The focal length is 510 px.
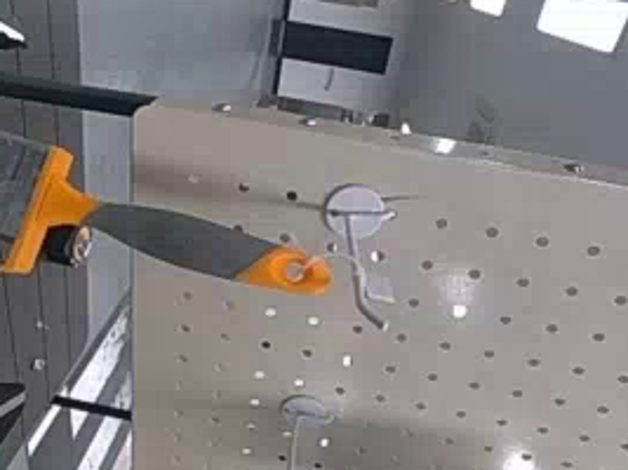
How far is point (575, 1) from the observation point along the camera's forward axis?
9.470ft

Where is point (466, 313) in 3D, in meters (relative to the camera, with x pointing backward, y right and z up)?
(-0.331, 0.094, -0.049)

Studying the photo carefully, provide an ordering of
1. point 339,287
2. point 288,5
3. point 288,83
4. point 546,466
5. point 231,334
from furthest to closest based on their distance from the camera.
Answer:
point 288,83, point 288,5, point 546,466, point 231,334, point 339,287

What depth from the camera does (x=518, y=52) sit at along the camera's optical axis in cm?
326.9

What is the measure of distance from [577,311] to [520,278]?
0.141ft

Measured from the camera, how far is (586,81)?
9.126ft

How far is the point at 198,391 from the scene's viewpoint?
14.99 inches

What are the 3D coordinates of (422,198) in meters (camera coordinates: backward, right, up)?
(-0.294, 0.059, 0.021)

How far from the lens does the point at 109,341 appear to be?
10.368 feet

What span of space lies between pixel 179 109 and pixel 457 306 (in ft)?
0.675

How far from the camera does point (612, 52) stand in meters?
2.669

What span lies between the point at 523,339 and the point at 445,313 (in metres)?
0.053

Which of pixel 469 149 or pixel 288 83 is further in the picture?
pixel 288 83

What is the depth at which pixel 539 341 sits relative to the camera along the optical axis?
1.111 ft

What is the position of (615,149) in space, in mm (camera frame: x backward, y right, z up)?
(-2625, 1452, 421)

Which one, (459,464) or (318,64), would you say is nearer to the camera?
(459,464)

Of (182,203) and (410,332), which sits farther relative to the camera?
(410,332)

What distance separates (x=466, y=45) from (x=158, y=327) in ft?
12.710

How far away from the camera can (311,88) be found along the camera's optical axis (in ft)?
14.690

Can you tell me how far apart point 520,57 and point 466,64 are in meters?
0.534

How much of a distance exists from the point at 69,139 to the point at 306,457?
2.013 ft

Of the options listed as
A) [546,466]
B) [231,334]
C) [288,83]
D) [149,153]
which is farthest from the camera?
[288,83]

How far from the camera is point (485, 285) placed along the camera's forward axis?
12.59 inches
